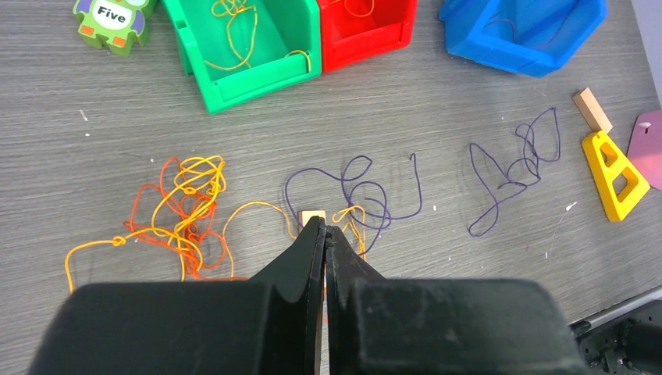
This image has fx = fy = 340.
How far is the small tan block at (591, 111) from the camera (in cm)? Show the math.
Physical size ≈ 7.1 cm
Endpoints: (579, 91), (603, 130)
Apparent size = √((603 - 579)² + (130 - 91)²) = 46 px
Distance from the camera = focal length · physical size / apparent size = 340 · 7.1 / 46 = 52.5 cm
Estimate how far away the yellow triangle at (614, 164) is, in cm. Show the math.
Physical size ≈ 12.3 cm
Endpoints: (603, 131), (631, 209)
Apparent size = √((631 - 603)² + (209 - 131)²) = 83 px
Distance from the camera = focal length · physical size / apparent size = 340 · 12.3 / 83 = 50.4 cm
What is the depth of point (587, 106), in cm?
50.4
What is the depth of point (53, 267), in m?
0.27
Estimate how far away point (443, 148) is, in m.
0.42
